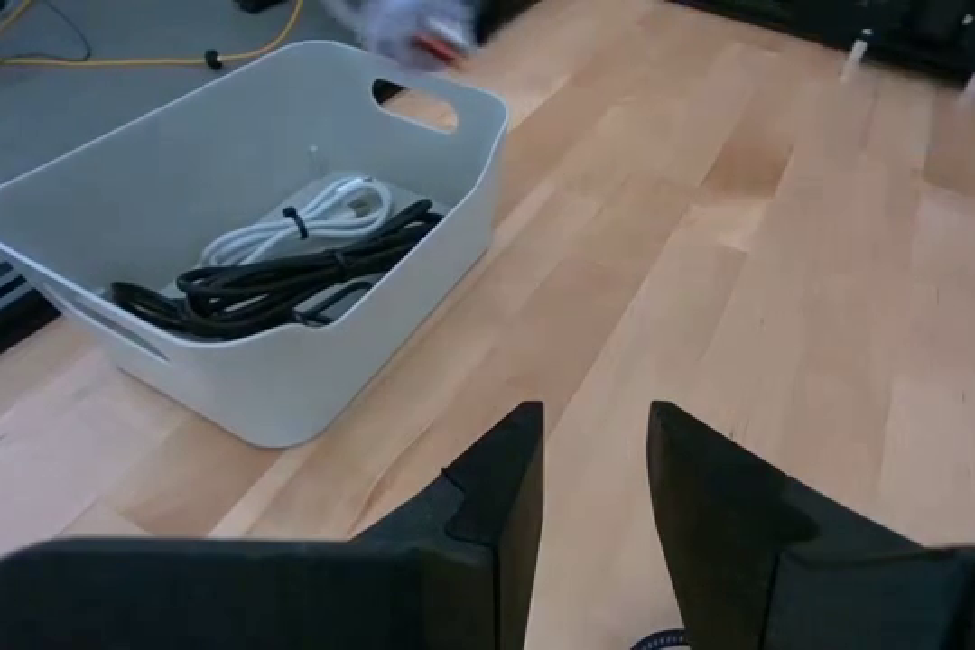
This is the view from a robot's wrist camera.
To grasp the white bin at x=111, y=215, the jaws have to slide left.
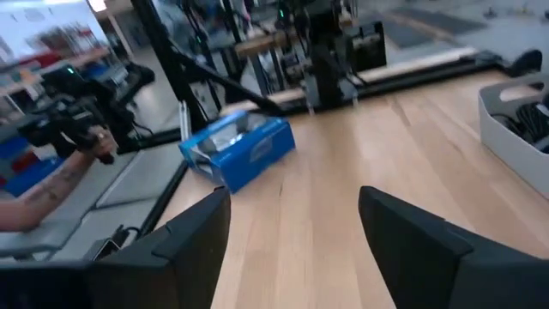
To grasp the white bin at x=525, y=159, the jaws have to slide right.
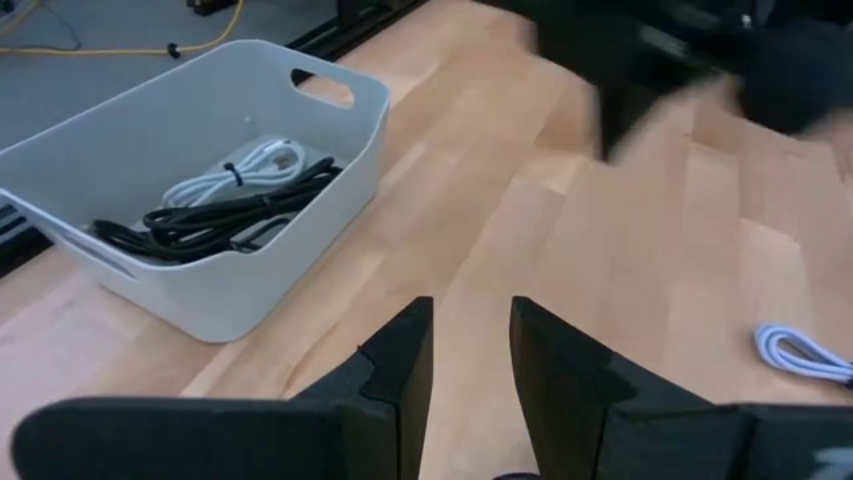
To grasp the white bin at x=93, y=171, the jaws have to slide left.
